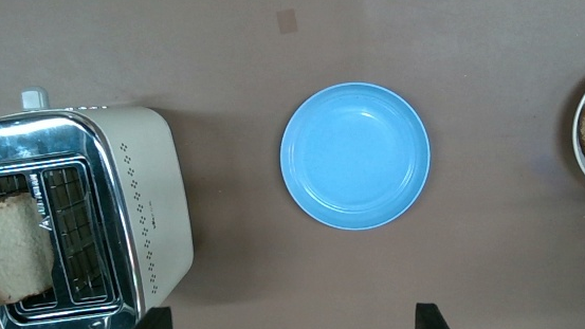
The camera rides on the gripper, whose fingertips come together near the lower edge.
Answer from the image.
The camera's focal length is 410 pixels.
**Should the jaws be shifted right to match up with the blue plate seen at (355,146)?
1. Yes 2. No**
1.

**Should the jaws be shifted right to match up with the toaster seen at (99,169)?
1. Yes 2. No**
2.

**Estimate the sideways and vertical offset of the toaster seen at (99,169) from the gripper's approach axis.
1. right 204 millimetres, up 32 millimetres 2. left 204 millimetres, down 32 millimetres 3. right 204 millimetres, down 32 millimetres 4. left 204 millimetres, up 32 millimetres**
4.

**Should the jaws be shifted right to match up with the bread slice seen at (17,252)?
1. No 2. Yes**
1.

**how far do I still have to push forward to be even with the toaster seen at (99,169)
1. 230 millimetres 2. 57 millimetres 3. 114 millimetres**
1.

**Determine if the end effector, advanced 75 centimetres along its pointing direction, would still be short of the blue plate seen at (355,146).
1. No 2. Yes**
1.

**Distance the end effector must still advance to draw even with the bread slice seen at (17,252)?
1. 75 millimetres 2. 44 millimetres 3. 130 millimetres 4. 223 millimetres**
4.

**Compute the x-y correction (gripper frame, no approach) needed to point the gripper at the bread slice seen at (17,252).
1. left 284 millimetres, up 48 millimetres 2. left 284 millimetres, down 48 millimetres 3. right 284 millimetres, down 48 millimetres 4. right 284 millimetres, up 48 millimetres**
2.

